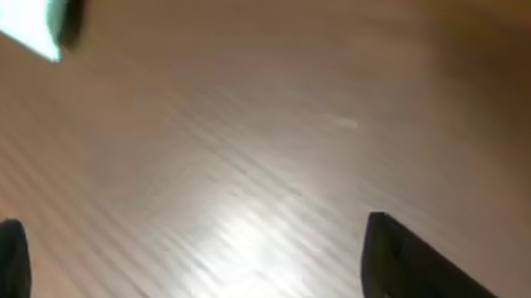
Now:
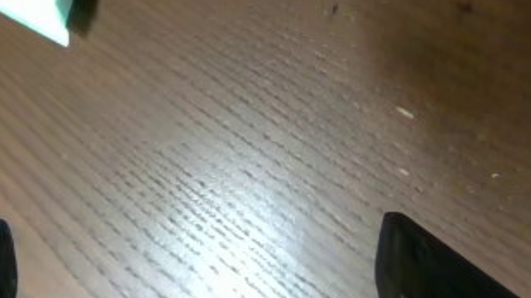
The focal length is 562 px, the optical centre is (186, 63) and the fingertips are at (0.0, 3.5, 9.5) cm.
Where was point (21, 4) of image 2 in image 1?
[16, 23]
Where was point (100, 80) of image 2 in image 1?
[89, 92]
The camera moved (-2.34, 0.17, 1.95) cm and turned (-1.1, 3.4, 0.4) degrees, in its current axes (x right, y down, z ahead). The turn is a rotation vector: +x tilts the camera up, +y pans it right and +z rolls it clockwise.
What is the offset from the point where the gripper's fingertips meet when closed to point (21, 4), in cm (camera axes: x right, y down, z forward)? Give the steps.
Same point in image 1: (16, 23)
Lens distortion: small
Corrected for the turn = (16, 23) rotated by (1.1, -3.4, -0.4) degrees = (-22, 13)
Parallax in x = -22 − 21 = -43 px
Pixels from centre = -22 − 186 = -208 px
Depth = (focal length × move right − pixels from centre × move ahead) ÷ parallax = (562 × (-2.34) − (-208) × 1.95) ÷ (-43) = (-1315.08 − (-405.6)) ÷ (-43) = -909.48 ÷ (-43) = 21.2 cm
Right of the camera = (x − centre x) × depth ÷ focal length = (21 − 186) × 21.2 ÷ 562 = -6.2 cm
Down from the camera = (y − centre y) × depth ÷ focal length = (4 − 63) × 21.2 ÷ 562 = -2.2 cm
From the fingertips = (right, down, depth) − fingertips = (-6.2, -2.2, 21.2) − (0.0, 3.5, 9.5) = (-6.2, -5.7, 11.7) cm
If I closed now, would that point be between the fingertips? no
